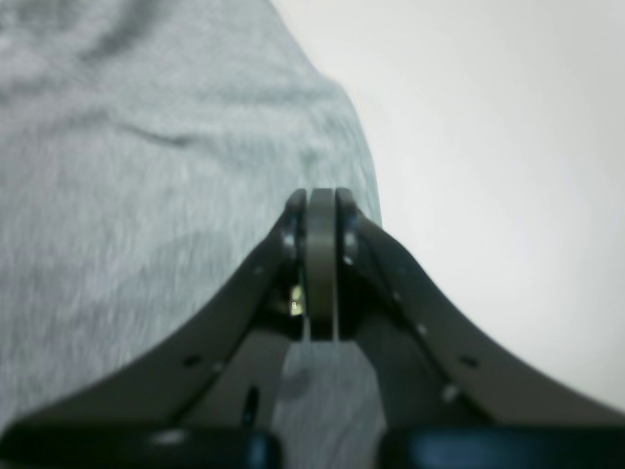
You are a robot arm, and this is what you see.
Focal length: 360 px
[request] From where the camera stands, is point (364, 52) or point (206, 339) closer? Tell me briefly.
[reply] Looking at point (364, 52) and point (206, 339), what sits nearer the lens is point (206, 339).
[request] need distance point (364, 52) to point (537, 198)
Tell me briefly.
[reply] The vector from point (364, 52) to point (537, 198) has a length of 13.5 centimeters.
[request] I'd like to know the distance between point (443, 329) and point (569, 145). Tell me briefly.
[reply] Point (569, 145) lies at a distance from point (443, 329) of about 20.2 centimeters.
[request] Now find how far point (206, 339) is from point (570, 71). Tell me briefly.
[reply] As the crow flies, point (570, 71) to point (206, 339) is 25.8 centimeters.
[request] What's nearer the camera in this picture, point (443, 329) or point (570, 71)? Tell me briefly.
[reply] Of point (443, 329) and point (570, 71), nearest the camera position is point (443, 329).
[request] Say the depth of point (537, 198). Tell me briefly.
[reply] Point (537, 198) is at a depth of 19.6 centimeters.
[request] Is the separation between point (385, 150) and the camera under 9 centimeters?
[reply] No.
